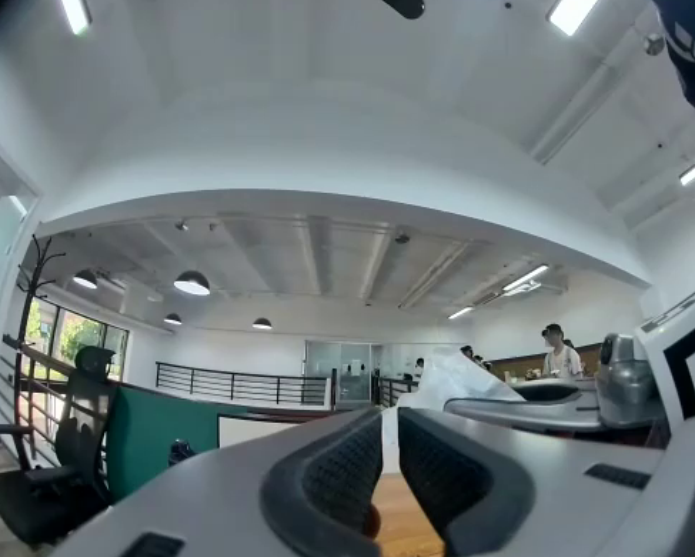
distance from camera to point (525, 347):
4.10 metres
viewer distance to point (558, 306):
3.55 metres
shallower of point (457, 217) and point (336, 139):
point (457, 217)
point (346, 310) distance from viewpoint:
6.54 metres
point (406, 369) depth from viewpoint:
5.67 metres
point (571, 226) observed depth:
1.45 metres
